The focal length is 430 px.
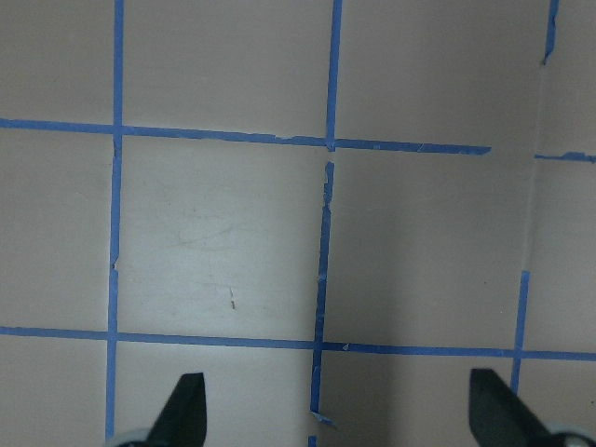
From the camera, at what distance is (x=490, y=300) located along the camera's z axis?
517mm

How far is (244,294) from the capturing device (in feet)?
1.674

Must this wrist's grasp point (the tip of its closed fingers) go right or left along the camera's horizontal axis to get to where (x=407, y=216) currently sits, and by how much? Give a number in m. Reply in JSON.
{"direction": "right", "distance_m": 0.113}

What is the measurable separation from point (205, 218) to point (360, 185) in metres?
0.184

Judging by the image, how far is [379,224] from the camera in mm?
506

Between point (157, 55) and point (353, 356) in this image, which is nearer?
point (157, 55)

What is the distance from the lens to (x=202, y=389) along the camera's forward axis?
0.141 metres

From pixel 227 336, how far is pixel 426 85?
14.71 inches

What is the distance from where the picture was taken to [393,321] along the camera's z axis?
517mm

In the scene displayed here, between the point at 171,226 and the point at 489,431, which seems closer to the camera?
the point at 489,431

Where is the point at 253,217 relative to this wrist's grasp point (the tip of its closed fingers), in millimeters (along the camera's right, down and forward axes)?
(-67, -66, 342)

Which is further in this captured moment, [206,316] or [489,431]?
[206,316]

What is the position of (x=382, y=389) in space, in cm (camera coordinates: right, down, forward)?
(9.9, 20.0, 52.4)

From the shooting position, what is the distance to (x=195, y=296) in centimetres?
50.9

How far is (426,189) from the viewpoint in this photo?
0.504 metres

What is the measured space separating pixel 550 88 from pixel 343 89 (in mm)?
240

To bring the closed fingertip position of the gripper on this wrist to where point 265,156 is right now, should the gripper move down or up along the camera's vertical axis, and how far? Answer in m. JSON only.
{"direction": "up", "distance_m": 0.136}

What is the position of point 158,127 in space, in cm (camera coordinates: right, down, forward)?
(-16.1, -11.2, 49.1)

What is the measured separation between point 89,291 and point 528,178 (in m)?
0.530

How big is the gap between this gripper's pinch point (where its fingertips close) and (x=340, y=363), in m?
0.378

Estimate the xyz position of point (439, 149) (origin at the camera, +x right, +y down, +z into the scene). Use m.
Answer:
(0.160, -0.088, 0.500)

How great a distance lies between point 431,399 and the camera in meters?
0.527

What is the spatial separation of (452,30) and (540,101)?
13.2 centimetres

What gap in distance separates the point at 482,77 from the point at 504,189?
0.430 feet

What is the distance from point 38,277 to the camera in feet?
1.649
